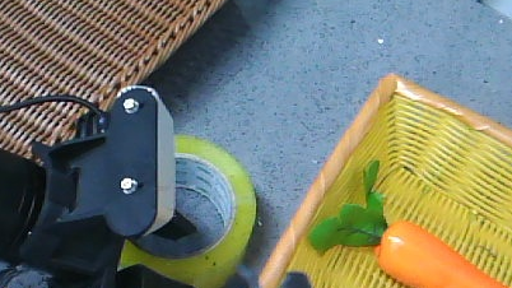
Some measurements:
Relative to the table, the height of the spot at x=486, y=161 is 1.9 inches.
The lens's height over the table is 16.8 inches.
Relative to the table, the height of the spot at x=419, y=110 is 2.2 inches.
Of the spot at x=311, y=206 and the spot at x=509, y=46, the spot at x=311, y=206 is higher.
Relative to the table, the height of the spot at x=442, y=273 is 1.7 inches.
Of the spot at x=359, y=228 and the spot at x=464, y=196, the spot at x=464, y=196 is lower.
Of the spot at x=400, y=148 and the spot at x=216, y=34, the spot at x=216, y=34 is lower.
